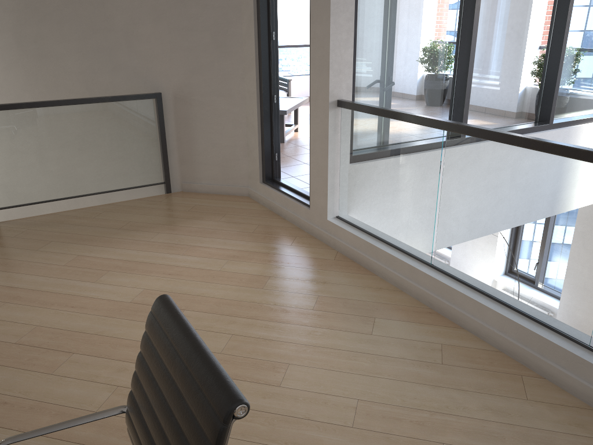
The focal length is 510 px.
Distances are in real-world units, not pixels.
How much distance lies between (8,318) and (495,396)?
8.87 feet

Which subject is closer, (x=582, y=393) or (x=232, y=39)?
(x=582, y=393)

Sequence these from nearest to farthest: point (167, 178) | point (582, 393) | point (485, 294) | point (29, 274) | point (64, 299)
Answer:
1. point (582, 393)
2. point (485, 294)
3. point (64, 299)
4. point (29, 274)
5. point (167, 178)

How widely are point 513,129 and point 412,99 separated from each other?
1.26 metres

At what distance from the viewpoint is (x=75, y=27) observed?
4961 mm

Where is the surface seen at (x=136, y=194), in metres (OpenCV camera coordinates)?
(-1.70, -0.30, 5.46)

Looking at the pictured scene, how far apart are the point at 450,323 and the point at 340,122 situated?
163cm

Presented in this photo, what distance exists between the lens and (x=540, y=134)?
16.4 feet

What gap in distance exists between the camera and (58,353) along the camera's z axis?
270 cm

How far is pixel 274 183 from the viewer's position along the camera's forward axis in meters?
4.78

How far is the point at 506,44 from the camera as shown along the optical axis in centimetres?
461

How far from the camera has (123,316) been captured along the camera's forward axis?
3.04 metres

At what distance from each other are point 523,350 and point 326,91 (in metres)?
2.11

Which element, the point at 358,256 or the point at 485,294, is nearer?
the point at 485,294

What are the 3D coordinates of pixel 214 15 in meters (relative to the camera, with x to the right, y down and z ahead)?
(-0.73, -1.85, 4.59)

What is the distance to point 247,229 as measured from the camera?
4.30 metres

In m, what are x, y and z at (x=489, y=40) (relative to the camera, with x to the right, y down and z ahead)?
(1.68, -1.59, 4.48)

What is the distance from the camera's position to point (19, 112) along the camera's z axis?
14.3 feet

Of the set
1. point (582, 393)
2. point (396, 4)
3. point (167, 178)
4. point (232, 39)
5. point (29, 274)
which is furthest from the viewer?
point (167, 178)

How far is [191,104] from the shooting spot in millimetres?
4947

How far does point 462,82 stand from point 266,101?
1.69 m

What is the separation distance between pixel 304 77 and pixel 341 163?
23.1 ft

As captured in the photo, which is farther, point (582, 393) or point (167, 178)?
point (167, 178)
